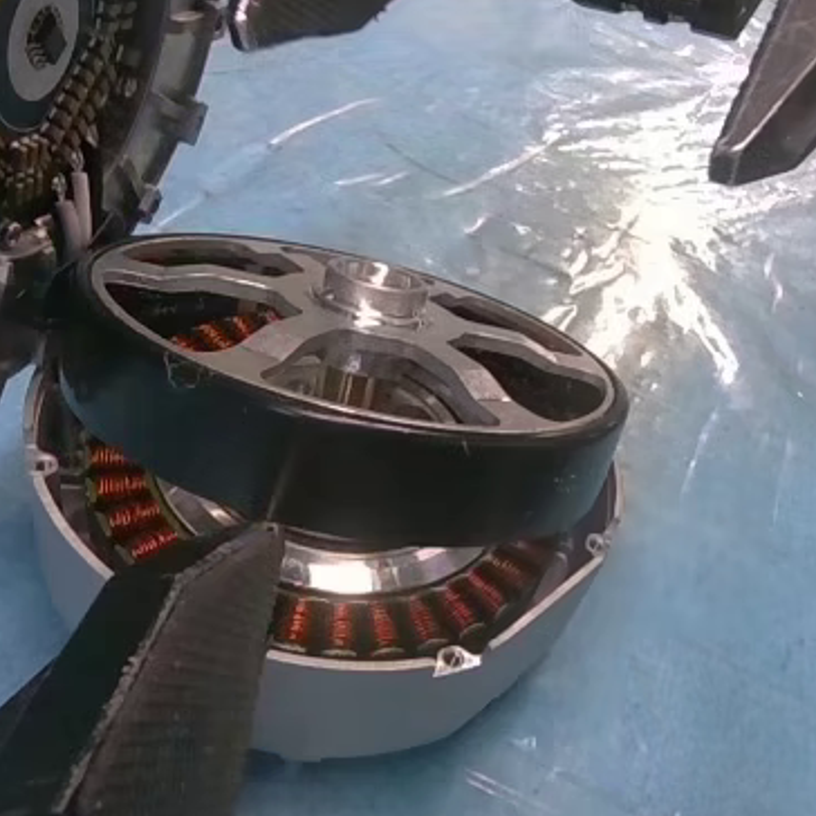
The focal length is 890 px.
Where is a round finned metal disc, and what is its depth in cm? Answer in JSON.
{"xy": [326, 453], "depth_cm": 9.8}
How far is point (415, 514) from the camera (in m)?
0.104
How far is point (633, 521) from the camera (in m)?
0.181
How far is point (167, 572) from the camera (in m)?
0.076
